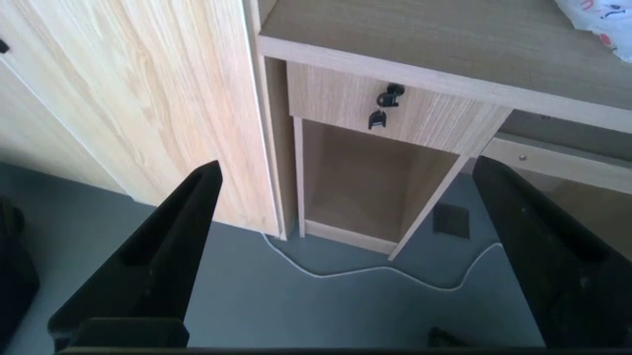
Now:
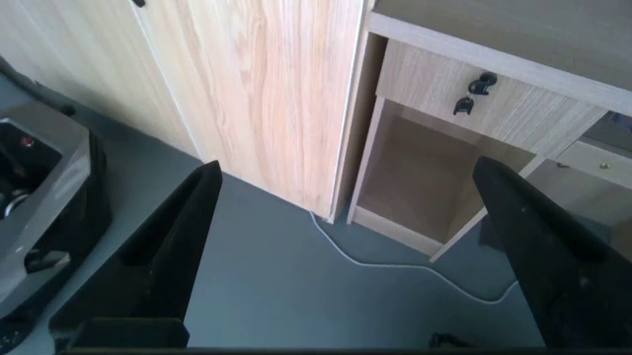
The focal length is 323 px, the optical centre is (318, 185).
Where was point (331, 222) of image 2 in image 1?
[284, 239]
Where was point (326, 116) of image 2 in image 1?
[245, 144]
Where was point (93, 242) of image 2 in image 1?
[21, 310]
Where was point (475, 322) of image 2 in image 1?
[440, 313]
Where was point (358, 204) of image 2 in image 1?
[307, 218]
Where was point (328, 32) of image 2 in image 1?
[219, 61]
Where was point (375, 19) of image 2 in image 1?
[265, 42]
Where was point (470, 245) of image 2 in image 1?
[425, 236]
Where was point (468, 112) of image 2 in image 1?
[383, 125]
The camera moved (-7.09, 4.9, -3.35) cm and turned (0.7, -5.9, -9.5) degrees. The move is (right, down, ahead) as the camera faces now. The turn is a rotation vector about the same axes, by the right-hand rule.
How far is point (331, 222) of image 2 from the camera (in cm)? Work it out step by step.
Match in image 1: (284, 239)
Lens distortion: small
Without the rotation = (284, 239) rotated by (-0.7, 5.9, 9.5) degrees = (308, 239)
Parallax in x = 308 - 331 = -23 px
Pixels from centre = 308 - 318 = -10 px
Depth = (focal length * move right - pixels from centre * move ahead) / parallax = (323 * (-7.09) - (-10) * (-3.35)) / (-23) = (-2290.07 - 33.5) / (-23) = -2323.57 / (-23) = 101.0 cm
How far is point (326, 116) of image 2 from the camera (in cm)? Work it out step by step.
Match in image 1: (245, 144)
Lens distortion: small
Without the rotation = (245, 144) rotated by (-0.7, 5.9, 9.5) degrees = (286, 140)
Parallax in x = 286 - 326 = -40 px
Pixels from centre = 286 - 318 = -32 px
Depth = (focal length * move right - pixels from centre * move ahead) / parallax = (323 * (-7.09) - (-32) * (-3.35)) / (-40) = (-2290.07 - 107.2) / (-40) = -2397.27 / (-40) = 59.9 cm
